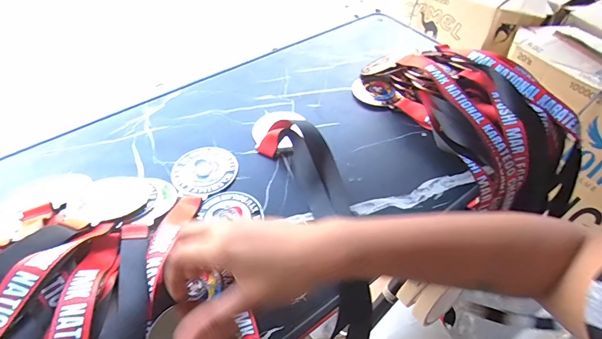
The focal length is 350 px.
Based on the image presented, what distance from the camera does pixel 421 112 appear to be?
0.485 metres

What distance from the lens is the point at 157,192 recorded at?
39.8cm

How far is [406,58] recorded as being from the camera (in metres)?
0.510

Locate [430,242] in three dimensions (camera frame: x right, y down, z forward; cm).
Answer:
(10.2, 5.8, 27.7)

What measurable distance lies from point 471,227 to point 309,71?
37.9 cm

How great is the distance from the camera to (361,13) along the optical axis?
261.8 cm

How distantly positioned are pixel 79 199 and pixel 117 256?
0.306ft

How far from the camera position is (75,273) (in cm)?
29.0

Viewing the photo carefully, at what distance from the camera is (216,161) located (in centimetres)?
43.7

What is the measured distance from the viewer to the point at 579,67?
857 millimetres

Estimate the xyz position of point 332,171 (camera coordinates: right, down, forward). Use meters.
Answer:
(0.037, 0.002, 0.413)

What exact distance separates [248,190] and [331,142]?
5.12 inches

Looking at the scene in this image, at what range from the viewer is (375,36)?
0.672m

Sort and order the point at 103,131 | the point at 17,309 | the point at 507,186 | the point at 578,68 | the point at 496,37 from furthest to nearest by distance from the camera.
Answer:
the point at 496,37, the point at 578,68, the point at 103,131, the point at 507,186, the point at 17,309

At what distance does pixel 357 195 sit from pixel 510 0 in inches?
47.53

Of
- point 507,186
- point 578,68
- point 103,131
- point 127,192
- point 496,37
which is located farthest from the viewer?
point 496,37

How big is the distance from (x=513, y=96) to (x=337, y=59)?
0.924ft

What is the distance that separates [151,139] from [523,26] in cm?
109.5

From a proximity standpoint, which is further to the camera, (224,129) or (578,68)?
(578,68)

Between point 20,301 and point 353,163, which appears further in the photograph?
point 353,163

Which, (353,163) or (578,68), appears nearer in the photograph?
(353,163)

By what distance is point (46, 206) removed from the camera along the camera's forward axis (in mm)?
351

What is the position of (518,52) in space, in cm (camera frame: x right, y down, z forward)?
(60.1, -32.1, 96.8)
